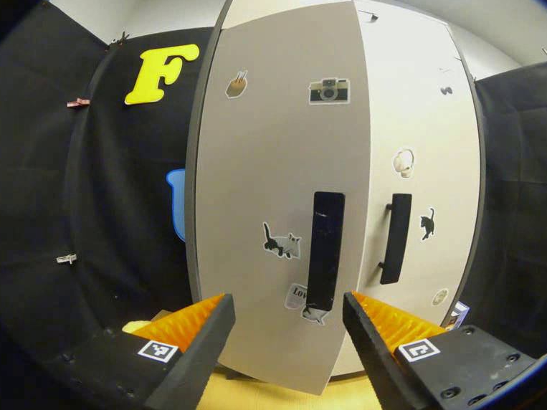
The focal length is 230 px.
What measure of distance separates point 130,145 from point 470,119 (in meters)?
0.99

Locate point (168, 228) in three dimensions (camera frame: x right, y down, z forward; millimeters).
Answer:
(-382, 101, 773)

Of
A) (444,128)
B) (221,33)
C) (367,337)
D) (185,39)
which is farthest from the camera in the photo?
(185,39)

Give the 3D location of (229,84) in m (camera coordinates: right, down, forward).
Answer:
(-0.073, -0.214, 0.313)

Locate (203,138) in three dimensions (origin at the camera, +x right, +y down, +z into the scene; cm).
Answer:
(-11.5, -12.1, 34.8)

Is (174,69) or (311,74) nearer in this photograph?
(311,74)

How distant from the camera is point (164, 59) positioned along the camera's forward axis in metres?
0.68

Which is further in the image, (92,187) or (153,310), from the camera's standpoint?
(153,310)

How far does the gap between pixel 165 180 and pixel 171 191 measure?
0.160 ft

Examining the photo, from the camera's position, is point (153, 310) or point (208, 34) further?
point (153, 310)

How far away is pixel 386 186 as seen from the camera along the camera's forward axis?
0.23 m

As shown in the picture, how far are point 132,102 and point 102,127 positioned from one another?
0.549 ft

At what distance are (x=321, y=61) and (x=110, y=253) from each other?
1.00 meters

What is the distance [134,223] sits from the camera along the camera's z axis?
757 mm

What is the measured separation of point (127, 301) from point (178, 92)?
1.01 meters

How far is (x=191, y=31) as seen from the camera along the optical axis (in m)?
0.67

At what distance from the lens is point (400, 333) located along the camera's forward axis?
0.08 metres

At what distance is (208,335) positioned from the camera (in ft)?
0.32

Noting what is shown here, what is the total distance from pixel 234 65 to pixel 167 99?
1.820ft

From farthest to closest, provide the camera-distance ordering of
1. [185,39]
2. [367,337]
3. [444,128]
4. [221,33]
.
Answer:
[185,39] → [221,33] → [444,128] → [367,337]

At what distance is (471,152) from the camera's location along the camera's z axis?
0.826 ft

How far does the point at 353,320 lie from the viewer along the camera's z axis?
0.12 meters

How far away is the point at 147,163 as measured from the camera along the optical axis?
2.411 ft
